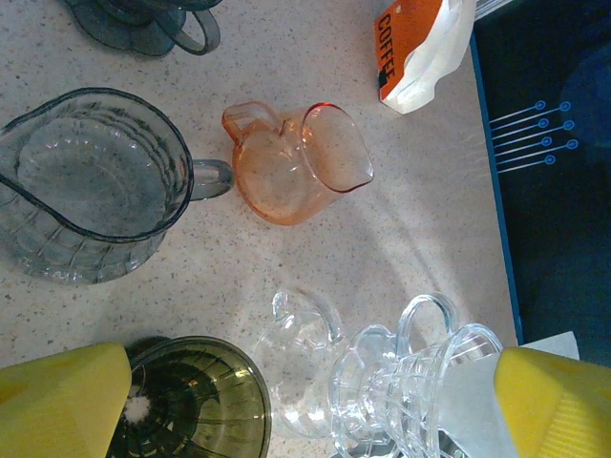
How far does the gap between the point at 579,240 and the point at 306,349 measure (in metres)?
0.595

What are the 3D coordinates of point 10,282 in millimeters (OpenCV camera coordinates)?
(-174, 32, 218)

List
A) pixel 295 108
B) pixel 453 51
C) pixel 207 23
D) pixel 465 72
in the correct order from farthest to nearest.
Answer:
pixel 465 72 → pixel 453 51 → pixel 295 108 → pixel 207 23

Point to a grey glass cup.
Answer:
[91, 182]

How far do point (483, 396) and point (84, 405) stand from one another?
192mm

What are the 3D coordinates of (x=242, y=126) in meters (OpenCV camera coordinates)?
(-0.050, -0.082, 0.300)

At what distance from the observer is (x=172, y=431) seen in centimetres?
24.4

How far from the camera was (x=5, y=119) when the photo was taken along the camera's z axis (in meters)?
0.228

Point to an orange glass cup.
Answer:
[297, 167]

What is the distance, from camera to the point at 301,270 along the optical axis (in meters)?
0.369

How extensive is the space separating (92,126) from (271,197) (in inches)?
5.45

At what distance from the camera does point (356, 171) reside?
0.318 m

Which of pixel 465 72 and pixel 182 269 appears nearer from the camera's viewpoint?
pixel 182 269

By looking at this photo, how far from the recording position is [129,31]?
11.08 inches

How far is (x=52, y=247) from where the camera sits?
7.42 inches

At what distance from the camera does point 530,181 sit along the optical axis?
0.731m

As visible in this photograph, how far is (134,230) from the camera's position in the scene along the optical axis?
0.866 feet

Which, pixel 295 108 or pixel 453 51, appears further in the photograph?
pixel 453 51

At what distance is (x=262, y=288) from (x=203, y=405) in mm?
115
